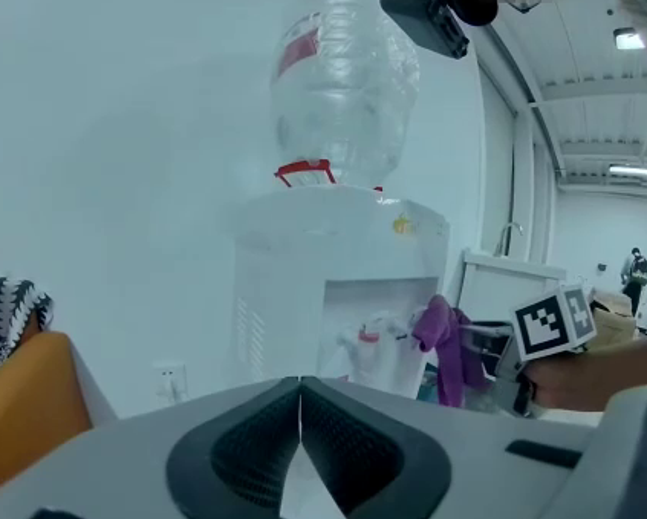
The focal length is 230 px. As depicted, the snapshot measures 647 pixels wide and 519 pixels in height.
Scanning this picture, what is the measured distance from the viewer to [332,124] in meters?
0.317

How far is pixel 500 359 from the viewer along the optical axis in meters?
0.248

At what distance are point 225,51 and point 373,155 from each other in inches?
20.83

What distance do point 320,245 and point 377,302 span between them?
5.71 inches

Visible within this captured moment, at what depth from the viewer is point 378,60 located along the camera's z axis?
30.1 cm

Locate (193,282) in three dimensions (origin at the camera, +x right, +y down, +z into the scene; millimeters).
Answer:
(-314, 56, 503)

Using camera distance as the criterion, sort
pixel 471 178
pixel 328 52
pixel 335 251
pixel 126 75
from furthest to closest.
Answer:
pixel 471 178
pixel 126 75
pixel 328 52
pixel 335 251

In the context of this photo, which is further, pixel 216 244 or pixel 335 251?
pixel 216 244

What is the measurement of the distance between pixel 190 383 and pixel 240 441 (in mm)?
630

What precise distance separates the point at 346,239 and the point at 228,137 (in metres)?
0.462

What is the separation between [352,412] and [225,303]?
1.814 feet

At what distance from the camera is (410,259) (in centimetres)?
32.2

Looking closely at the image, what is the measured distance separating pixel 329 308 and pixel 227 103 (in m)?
0.561

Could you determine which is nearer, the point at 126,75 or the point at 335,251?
the point at 335,251

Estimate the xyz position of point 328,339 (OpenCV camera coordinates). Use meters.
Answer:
(0.007, 0.108, 0.302)

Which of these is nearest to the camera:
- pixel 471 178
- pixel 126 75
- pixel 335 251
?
pixel 335 251

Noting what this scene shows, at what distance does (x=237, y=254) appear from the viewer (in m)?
0.447

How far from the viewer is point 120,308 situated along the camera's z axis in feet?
1.343

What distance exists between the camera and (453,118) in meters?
1.091

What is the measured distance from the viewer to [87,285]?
0.363 m

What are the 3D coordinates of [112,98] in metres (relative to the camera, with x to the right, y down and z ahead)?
(-0.475, -0.379, 0.336)

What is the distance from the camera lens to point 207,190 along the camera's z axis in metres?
0.497

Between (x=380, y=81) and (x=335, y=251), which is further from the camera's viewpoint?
(x=380, y=81)
